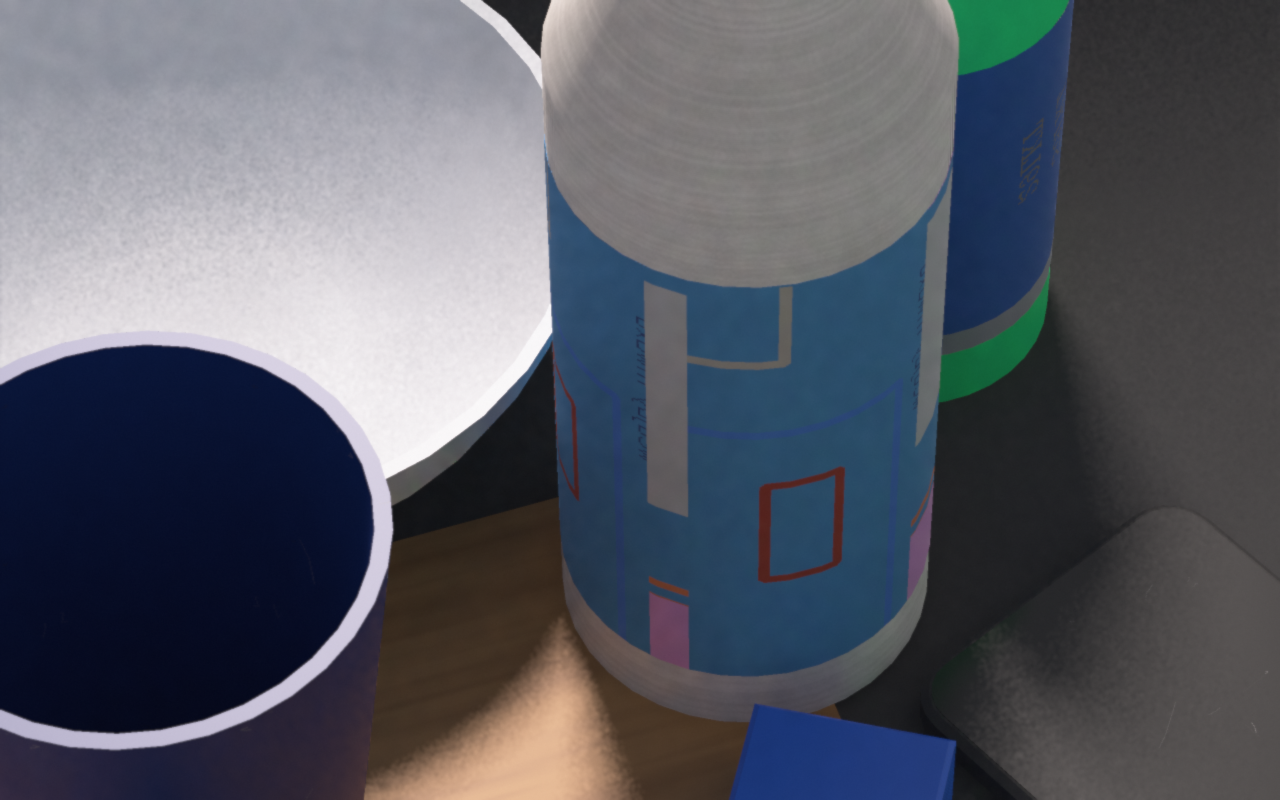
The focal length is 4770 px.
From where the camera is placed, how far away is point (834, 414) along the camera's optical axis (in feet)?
2.698

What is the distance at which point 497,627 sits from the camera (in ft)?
2.968

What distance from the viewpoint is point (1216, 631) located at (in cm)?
89.6

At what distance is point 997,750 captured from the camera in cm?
88.0

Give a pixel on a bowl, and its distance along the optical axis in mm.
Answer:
[286, 197], 965 mm

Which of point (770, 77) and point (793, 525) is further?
point (793, 525)

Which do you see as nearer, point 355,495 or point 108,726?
point 355,495

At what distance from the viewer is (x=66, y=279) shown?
37.53 inches

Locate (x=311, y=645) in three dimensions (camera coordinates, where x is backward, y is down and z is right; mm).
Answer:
(-844, 43, -58)

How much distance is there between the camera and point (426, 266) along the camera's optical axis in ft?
3.112

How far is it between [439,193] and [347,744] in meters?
0.182

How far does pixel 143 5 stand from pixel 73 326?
6.7 cm

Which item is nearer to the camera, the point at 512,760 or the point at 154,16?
the point at 512,760

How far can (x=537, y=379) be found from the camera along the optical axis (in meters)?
0.946

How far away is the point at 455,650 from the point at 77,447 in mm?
109

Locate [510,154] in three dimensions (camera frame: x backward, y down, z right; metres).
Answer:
(-0.938, -0.048, -0.025)

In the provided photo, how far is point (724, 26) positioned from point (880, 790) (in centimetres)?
16.3

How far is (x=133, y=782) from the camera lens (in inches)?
30.16
